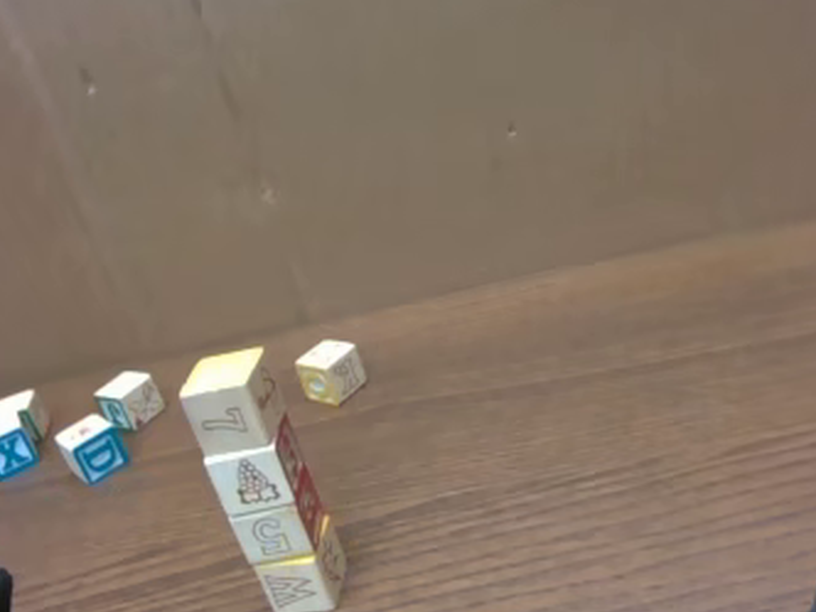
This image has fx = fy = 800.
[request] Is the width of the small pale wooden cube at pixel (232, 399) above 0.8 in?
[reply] Yes
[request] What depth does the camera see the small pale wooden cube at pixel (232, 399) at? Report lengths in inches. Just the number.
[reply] 12.3
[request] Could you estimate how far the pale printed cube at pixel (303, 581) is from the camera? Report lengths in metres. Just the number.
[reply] 0.350
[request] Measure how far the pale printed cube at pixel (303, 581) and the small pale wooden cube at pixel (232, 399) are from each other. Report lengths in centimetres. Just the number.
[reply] 9.5
